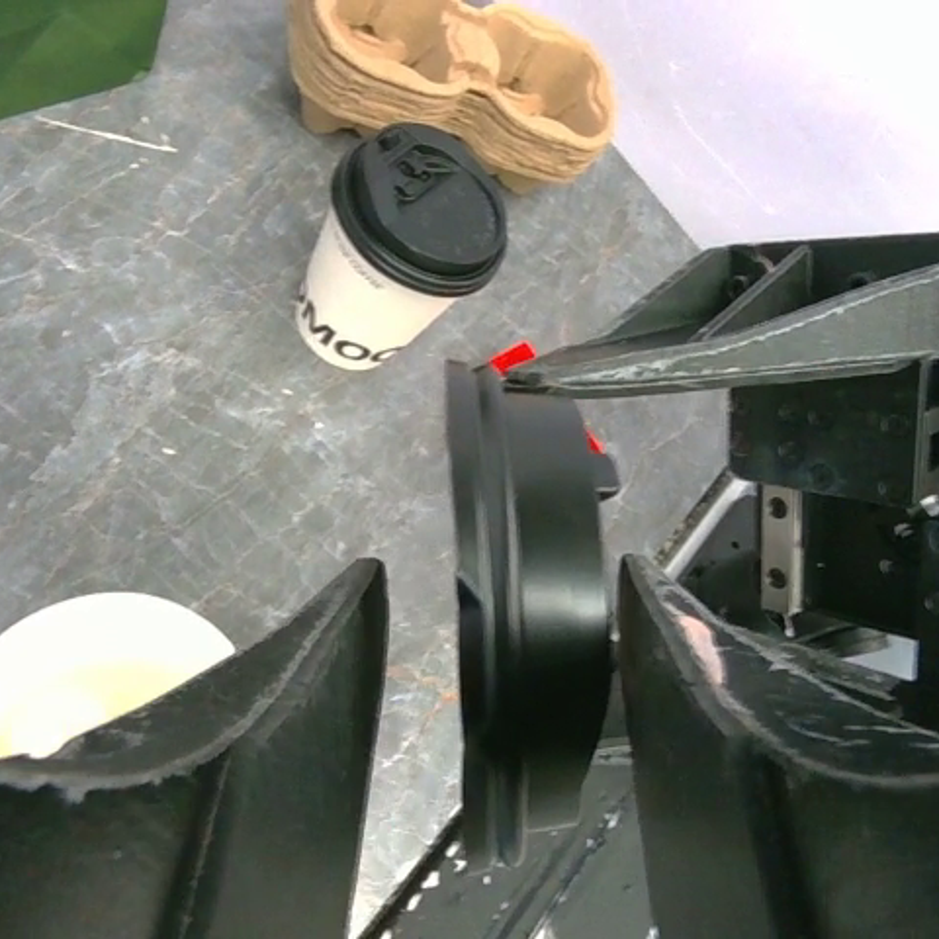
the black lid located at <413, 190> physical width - 8cm
